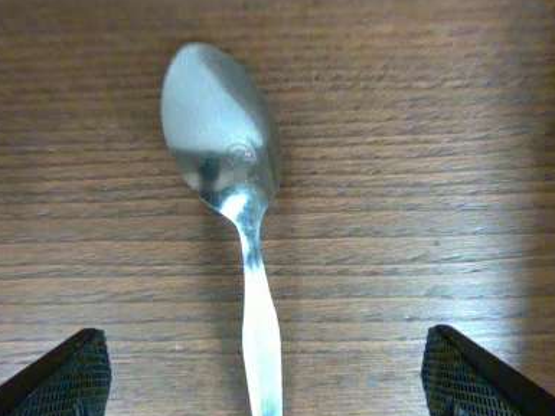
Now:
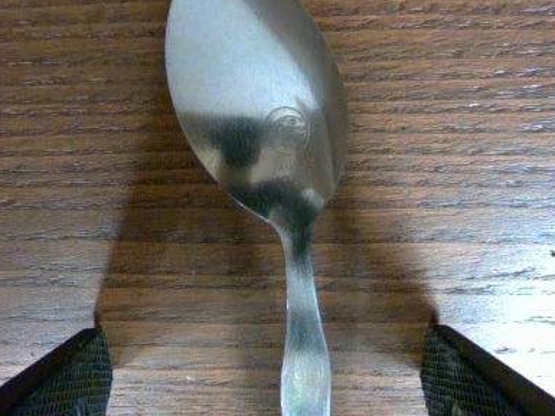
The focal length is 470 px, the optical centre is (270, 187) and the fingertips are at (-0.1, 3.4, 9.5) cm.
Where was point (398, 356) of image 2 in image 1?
[333, 325]
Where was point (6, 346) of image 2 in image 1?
[39, 325]
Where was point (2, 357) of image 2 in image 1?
[35, 335]
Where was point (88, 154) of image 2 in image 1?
[105, 179]
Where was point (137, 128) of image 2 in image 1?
[139, 160]
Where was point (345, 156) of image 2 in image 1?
[281, 176]
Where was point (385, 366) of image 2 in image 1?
[324, 333]
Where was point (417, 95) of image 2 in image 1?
[331, 134]
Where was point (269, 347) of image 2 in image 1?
[237, 320]
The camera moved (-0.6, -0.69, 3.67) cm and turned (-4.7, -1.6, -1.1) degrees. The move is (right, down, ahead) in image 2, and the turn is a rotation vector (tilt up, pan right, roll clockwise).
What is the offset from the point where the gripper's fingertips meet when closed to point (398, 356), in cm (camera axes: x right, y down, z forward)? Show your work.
Match in image 1: (333, 325)
Lens distortion: small
Corrected for the turn = (333, 325) rotated by (4.7, 1.6, 1.1) degrees = (343, 286)
Parallax in y = 286 - 356 = -70 px
Pixels from centre = 286 - 187 = 99 px
Depth = (focal length · move down - pixels from centre · move ahead) / parallax = (470 · (-0.69) - 99 · 3.67) / (-70) = (-324.3 - 363.33) / (-70) = -687.63 / (-70) = 9.8 cm
Right of the camera = (x - centre x) · depth / focal length = (398 - 270) · 9.8 / 470 = 2.7 cm
Down from the camera = (y - centre y) · depth / focal length = (356 - 187) · 9.8 / 470 = 3.5 cm
From the fingertips = (right, down, depth) - fingertips = (2.7, 3.5, 9.8) - (-0.1, 3.4, 9.5) = (2.8, 0.1, 0.3) cm
Between the fingers? maybe
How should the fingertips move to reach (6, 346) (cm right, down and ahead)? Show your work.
Match in image 1: (39, 325)
Lens distortion: small
Corrected for the turn = (39, 325) rotated by (4.7, 1.6, 1.1) degrees = (57, 278)
Parallax in y = 278 - 346 = -68 px
Pixels from centre = 278 - 187 = 91 px
Depth = (focal length · move down - pixels from centre · move ahead) / parallax = (470 · (-0.69) - 91 · 3.67) / (-68) = (-324.3 - 333.97) / (-68) = -658.27 / (-68) = 9.7 cm
Right of the camera = (x - centre x) · depth / focal length = (6 - 270) · 9.7 / 470 = -5.4 cm
Down from the camera = (y - centre y) · depth / focal length = (346 - 187) · 9.7 / 470 = 3.3 cm
From the fingertips = (right, down, depth) - fingertips = (-5.4, 3.3, 9.7) - (-0.1, 3.4, 9.5) = (-5.3, -0.1, 0.2) cm
Between the fingers? no
